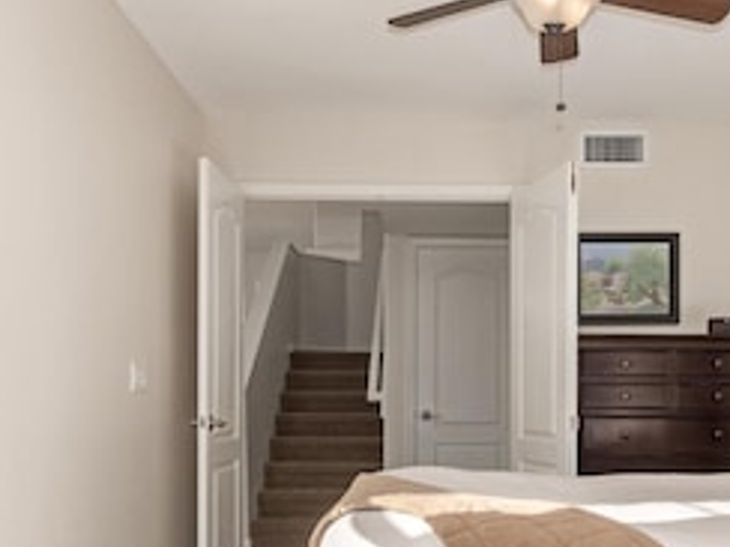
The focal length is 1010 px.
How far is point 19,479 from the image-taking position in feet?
9.24

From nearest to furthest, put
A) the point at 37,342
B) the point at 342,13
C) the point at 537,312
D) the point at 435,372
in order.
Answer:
the point at 37,342, the point at 342,13, the point at 537,312, the point at 435,372

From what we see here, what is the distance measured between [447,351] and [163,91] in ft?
11.6

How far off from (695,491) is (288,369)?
6.16 meters

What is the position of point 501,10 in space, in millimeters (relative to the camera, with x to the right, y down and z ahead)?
(520, -971, 3899)

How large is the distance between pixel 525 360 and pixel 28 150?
2627 millimetres

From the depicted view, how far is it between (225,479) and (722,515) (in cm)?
297

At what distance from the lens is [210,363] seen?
4418mm

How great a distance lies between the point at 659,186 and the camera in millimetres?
5216

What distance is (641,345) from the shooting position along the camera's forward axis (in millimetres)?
4542

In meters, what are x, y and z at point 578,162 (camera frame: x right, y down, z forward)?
(1.11, -0.56, 5.24)

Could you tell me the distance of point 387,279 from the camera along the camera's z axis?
7.50m

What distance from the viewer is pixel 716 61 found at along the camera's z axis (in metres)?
4.36

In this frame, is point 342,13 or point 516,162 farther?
point 516,162

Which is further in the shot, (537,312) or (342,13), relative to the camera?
(537,312)

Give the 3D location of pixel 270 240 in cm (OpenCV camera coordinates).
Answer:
(-76, -25, 855)

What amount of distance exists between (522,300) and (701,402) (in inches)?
38.7

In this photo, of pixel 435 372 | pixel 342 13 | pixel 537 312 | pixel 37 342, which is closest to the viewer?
pixel 37 342

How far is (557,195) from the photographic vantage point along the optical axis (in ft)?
14.8

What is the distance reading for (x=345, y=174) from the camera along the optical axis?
521 centimetres

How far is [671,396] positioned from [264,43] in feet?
7.73

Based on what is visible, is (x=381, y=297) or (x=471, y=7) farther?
(x=381, y=297)

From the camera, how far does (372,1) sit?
3810 millimetres
